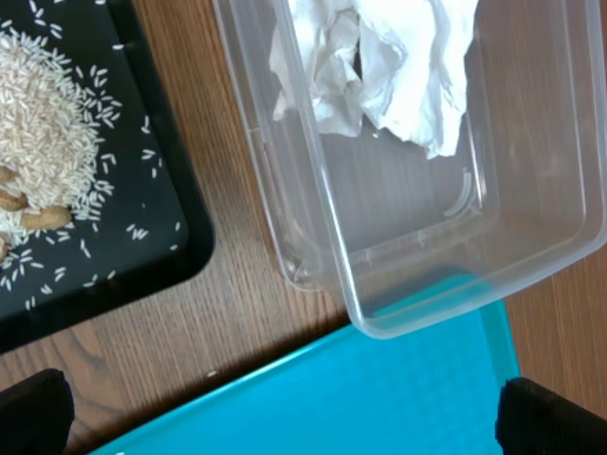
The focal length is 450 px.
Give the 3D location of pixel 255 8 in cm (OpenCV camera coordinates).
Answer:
(-2.9, -12.8, 26.5)

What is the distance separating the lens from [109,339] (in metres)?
0.28

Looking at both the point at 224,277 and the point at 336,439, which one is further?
the point at 336,439

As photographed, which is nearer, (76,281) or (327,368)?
(76,281)

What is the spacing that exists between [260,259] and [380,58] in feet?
0.49

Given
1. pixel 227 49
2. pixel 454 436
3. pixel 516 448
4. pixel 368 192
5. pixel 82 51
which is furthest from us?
pixel 454 436

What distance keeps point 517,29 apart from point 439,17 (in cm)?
8.6

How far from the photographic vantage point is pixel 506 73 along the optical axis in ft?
1.05

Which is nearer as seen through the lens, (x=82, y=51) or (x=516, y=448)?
(x=516, y=448)

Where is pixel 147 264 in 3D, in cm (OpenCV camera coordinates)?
(-9.9, 2.4, 28.1)

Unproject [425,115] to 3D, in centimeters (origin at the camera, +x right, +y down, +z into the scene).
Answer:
(7.4, -6.8, 27.9)

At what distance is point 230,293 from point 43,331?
11.5 centimetres

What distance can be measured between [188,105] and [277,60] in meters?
0.07

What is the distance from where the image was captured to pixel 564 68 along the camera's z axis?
0.28 metres

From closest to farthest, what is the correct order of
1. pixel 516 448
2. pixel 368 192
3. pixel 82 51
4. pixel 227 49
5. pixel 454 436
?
pixel 516 448, pixel 82 51, pixel 227 49, pixel 368 192, pixel 454 436

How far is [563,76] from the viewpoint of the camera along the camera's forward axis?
0.28 meters

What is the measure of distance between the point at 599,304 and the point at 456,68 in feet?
1.03

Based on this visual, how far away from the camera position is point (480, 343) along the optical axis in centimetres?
38.8

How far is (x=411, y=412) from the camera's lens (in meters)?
0.37

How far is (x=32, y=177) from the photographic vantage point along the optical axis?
0.799 feet

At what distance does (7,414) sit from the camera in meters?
0.07

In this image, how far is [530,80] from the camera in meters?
0.30

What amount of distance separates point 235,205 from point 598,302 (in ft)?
1.22
